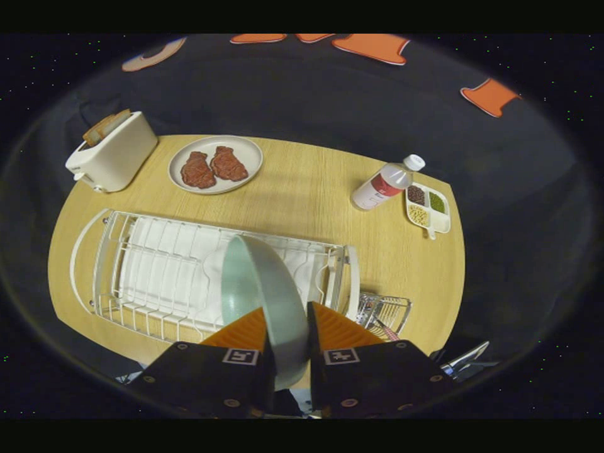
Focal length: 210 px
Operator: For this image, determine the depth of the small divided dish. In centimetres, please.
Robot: around 46 cm
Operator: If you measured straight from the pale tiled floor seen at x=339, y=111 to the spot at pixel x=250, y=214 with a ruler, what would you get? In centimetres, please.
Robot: no pale tiled floor visible
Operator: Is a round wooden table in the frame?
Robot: yes
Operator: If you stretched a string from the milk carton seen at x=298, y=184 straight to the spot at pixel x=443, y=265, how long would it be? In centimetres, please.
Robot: not found
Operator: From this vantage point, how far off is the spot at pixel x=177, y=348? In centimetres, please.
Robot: around 6 cm
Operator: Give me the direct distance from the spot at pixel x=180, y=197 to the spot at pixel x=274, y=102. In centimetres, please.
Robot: around 31 cm
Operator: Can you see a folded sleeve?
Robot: no
